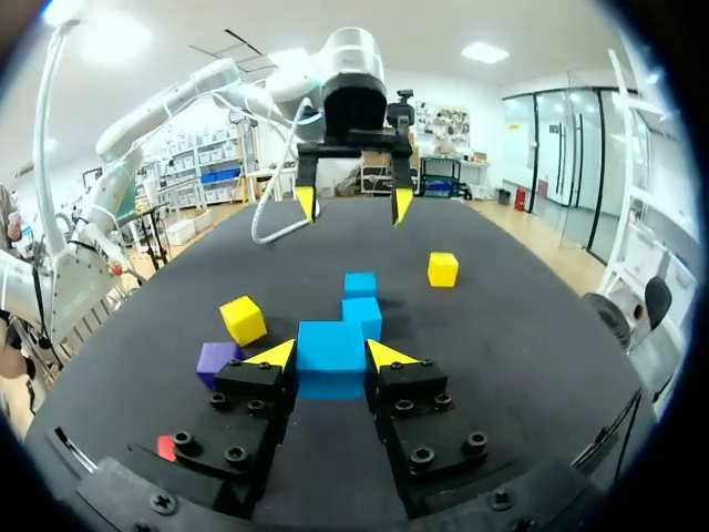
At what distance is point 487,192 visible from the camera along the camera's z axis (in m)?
3.967

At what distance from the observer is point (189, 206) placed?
13.750ft

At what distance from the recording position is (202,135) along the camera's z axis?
3.714 m

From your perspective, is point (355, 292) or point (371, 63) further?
point (371, 63)

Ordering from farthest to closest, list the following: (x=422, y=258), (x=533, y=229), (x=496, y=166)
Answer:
(x=496, y=166) → (x=533, y=229) → (x=422, y=258)

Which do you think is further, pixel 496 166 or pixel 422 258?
pixel 496 166

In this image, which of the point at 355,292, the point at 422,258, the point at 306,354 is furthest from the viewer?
the point at 422,258

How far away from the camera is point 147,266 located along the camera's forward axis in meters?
2.031

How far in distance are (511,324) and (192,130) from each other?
5491mm

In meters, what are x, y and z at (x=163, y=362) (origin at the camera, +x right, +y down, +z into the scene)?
(-0.166, 0.099, 0.158)

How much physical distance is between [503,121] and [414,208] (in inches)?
199.76

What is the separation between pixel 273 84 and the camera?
306 mm

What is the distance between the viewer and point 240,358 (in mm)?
154

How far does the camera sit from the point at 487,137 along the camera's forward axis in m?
3.614

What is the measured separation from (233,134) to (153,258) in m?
3.521

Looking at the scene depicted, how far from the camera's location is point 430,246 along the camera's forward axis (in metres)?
0.362

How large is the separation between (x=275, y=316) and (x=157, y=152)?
6027 mm

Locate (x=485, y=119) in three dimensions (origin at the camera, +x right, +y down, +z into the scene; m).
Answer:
(2.963, -2.810, 3.443)

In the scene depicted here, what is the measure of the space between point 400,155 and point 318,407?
260 millimetres

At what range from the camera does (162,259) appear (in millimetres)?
1190

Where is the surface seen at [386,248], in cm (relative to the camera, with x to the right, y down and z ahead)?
(7.2, -1.4, 36.0)

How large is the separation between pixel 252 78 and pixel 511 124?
5.076m
